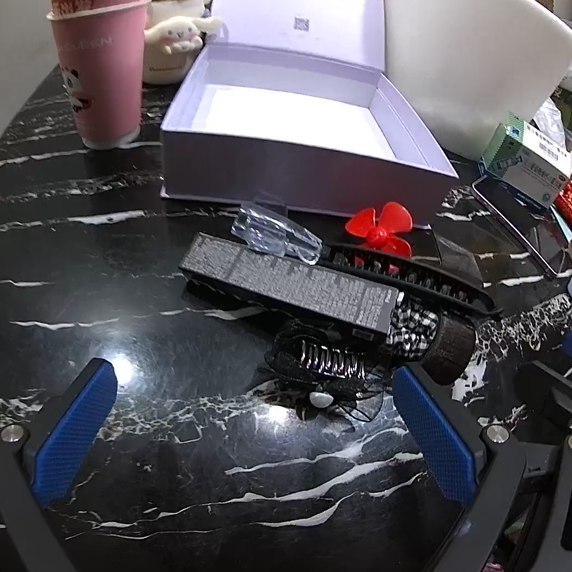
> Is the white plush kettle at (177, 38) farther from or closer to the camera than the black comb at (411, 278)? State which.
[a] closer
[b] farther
[b] farther
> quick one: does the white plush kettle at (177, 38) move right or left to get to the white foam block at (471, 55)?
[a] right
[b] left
[a] right
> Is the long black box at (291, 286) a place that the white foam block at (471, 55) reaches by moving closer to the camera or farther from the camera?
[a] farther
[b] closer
[b] closer
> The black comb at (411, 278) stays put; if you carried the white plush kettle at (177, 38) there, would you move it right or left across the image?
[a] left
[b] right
[b] right
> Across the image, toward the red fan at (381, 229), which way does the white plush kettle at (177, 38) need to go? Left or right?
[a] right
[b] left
[a] right
